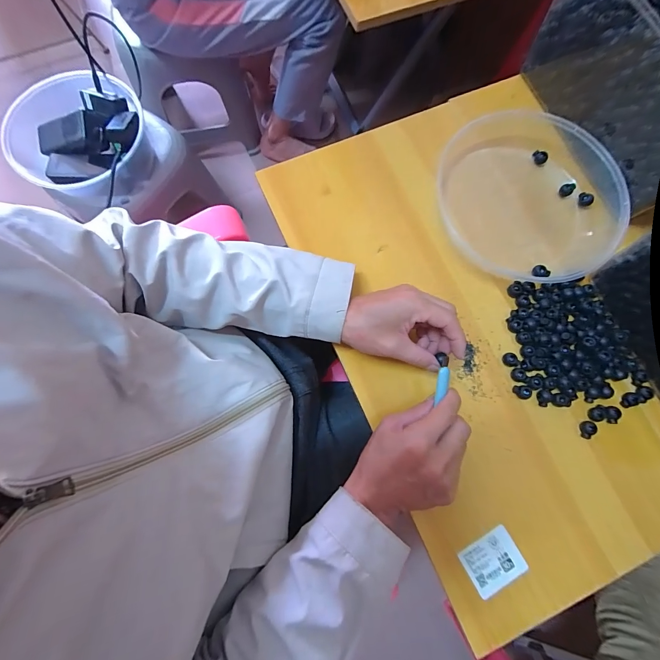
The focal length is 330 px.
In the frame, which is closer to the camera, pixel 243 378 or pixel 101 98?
pixel 243 378

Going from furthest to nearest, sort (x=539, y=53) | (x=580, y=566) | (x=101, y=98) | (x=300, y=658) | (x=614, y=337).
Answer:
(x=101, y=98) → (x=539, y=53) → (x=614, y=337) → (x=580, y=566) → (x=300, y=658)

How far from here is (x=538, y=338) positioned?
0.380 metres

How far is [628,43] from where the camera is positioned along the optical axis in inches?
14.09

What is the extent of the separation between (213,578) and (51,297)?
0.784ft

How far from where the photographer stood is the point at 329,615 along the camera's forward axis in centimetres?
28.2

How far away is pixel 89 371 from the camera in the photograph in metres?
0.234

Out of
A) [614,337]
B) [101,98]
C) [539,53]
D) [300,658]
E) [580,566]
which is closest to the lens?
[300,658]

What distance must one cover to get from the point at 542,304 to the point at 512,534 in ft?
0.853

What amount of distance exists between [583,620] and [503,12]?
1.526 metres

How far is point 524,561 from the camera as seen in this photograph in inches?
13.46

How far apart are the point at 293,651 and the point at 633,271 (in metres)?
0.491

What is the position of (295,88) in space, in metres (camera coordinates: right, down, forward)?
(-0.086, -0.599, 0.813)

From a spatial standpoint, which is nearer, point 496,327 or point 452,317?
point 452,317

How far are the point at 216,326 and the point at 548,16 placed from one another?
0.568m

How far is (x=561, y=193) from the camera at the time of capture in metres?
0.439

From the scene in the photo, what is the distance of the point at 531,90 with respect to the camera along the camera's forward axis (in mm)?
483

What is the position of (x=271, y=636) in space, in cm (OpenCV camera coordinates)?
(-4.9, 26.0, 27.8)

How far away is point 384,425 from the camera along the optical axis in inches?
13.12

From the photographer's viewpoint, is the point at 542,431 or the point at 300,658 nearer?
the point at 300,658

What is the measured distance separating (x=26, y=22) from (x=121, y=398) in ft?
5.767

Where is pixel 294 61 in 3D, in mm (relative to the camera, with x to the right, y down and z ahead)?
(-82, -614, 749)

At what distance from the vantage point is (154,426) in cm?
29.1
